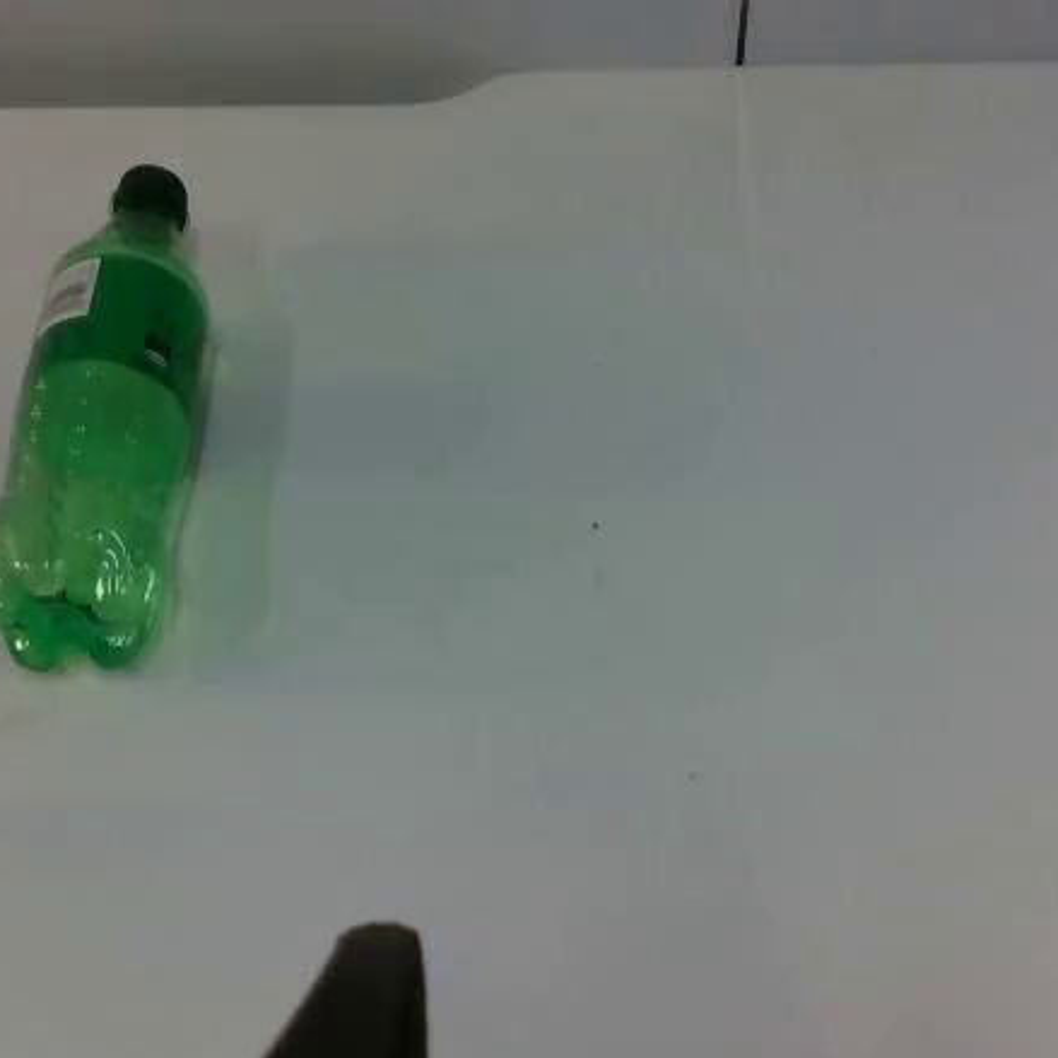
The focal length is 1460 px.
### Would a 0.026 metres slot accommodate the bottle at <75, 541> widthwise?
No

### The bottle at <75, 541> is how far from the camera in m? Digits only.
0.472

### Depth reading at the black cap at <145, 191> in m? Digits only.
0.599

